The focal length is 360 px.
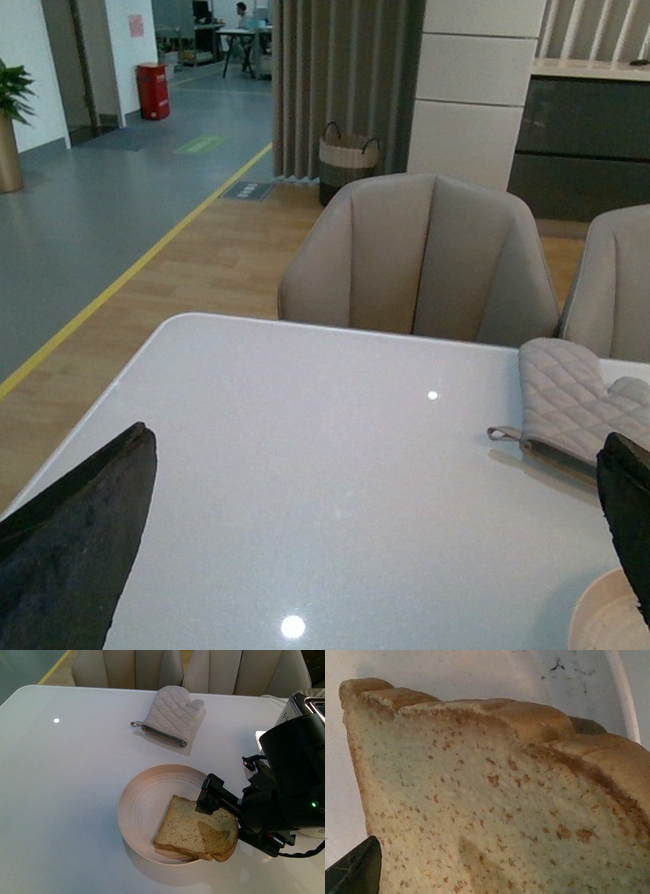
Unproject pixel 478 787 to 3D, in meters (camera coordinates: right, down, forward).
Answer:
(-0.003, 0.005, 0.110)

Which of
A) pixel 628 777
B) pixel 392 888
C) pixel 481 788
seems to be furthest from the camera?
pixel 392 888

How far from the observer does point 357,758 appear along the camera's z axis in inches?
6.31

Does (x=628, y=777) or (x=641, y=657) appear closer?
(x=628, y=777)

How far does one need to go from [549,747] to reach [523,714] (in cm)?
1.5

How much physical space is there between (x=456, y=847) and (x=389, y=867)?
0.192 feet

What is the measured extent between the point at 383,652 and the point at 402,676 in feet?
0.046

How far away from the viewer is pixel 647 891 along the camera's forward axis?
7.9 centimetres

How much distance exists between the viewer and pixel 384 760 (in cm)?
14.6

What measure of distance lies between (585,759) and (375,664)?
12.0 centimetres

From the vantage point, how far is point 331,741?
20.1 centimetres

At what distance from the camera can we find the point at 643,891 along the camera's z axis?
0.261 ft

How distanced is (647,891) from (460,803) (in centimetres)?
6.2

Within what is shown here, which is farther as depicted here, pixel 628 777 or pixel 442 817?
pixel 442 817

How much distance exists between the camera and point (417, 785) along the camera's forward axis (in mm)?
135

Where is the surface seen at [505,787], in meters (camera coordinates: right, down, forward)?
(0.005, 0.004, 0.102)

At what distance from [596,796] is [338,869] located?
6.2cm

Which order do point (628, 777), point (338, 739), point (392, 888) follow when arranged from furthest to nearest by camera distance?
point (338, 739) > point (392, 888) > point (628, 777)

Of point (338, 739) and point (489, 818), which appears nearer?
point (489, 818)

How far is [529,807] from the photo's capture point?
97 mm

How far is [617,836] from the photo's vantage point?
80mm

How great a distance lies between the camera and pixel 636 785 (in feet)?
0.253

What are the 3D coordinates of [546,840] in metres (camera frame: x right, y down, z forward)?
(0.016, 0.018, 0.096)
